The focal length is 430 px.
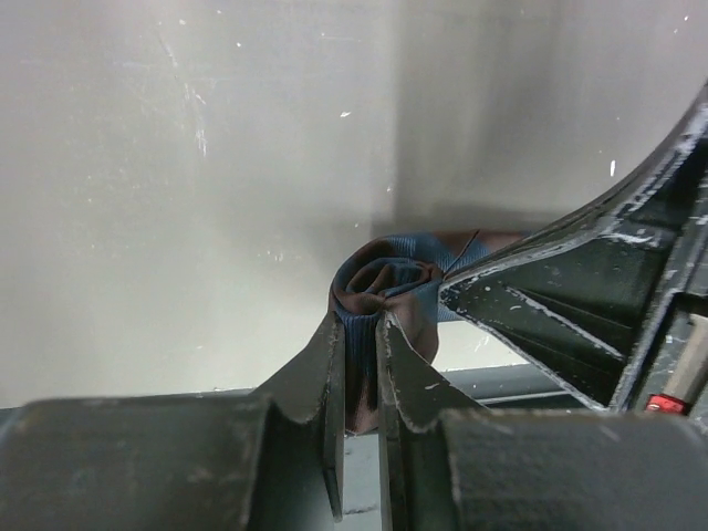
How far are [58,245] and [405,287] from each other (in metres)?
0.157

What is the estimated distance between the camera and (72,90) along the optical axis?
171 millimetres

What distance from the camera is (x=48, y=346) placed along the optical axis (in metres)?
0.210

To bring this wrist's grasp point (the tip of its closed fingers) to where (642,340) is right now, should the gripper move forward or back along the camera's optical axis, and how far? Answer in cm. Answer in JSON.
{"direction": "back", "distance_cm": 2.6}

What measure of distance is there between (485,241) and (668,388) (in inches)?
4.03

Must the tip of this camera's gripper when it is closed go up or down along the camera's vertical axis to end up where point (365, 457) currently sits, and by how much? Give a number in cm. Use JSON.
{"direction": "down", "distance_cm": 10.0}

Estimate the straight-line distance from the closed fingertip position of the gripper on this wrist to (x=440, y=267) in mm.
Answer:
62

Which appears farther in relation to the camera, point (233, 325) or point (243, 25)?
point (233, 325)

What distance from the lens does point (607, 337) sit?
0.457ft

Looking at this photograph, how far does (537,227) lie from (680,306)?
0.396 ft

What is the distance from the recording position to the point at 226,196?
19.7cm

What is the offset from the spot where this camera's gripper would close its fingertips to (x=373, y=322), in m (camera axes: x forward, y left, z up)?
(-0.014, -0.003, 0.002)

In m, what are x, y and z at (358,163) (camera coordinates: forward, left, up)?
(0.201, 0.000, 0.048)

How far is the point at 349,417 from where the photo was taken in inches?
5.39

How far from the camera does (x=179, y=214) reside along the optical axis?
196 millimetres

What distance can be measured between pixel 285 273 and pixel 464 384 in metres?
0.132

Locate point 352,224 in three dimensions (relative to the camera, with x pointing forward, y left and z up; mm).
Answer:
(212, 4, 21)

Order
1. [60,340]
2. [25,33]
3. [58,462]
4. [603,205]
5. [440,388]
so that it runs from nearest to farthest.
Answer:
[58,462] → [440,388] → [603,205] → [25,33] → [60,340]

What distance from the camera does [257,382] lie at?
0.237m

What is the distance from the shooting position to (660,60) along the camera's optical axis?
20.6cm

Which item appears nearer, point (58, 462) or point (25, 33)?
point (58, 462)

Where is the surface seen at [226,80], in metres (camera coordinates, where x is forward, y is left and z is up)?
(0.179, 0.056, 0.078)

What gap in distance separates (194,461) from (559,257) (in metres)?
0.140

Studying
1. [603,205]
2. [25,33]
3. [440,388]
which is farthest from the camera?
[25,33]

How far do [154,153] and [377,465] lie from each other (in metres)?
0.219

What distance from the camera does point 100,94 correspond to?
174 millimetres

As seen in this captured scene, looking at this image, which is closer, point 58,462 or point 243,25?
point 58,462
